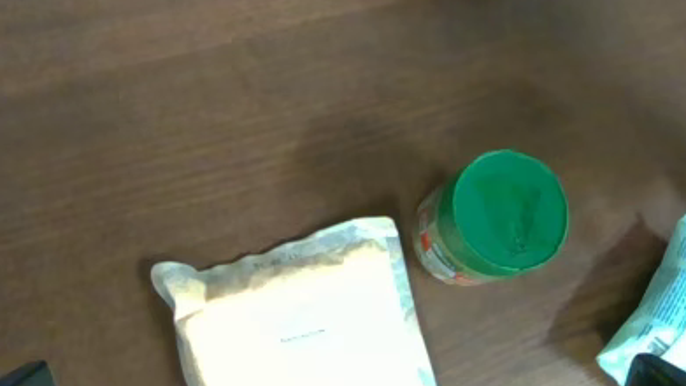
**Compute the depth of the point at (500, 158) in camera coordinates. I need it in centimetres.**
31 cm

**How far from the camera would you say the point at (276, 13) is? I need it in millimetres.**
403 mm

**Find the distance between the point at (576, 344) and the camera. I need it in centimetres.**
37 cm

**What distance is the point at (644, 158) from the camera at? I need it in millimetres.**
418 mm

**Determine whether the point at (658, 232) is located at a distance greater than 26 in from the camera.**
No

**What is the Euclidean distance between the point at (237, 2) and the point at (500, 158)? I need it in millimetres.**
219 mm

